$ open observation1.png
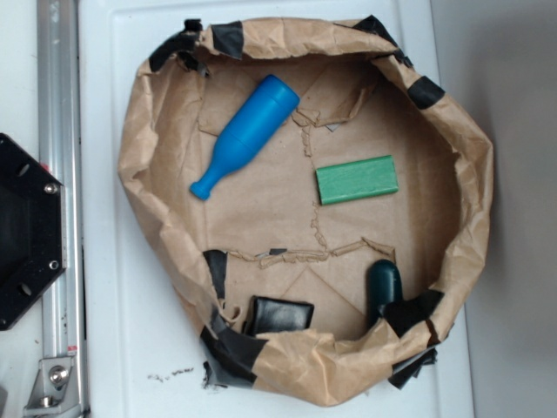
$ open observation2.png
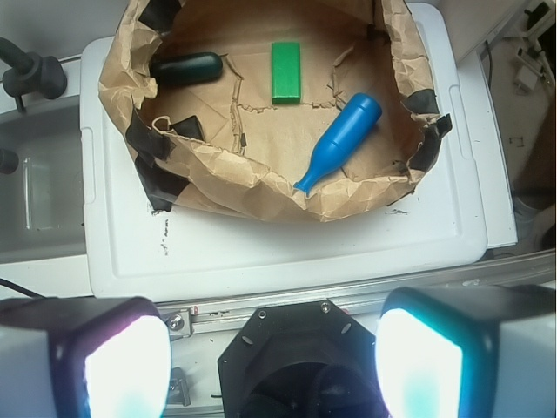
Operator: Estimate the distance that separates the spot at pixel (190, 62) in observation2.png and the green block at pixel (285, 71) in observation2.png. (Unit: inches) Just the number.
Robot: 3.9
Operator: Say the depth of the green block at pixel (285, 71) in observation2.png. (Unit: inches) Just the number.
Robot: 11.7
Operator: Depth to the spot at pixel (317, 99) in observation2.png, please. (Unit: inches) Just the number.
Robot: 11.8
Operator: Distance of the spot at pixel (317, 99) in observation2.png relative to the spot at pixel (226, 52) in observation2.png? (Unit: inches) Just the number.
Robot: 4.4
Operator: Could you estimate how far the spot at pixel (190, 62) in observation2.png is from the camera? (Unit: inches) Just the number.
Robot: 11.4
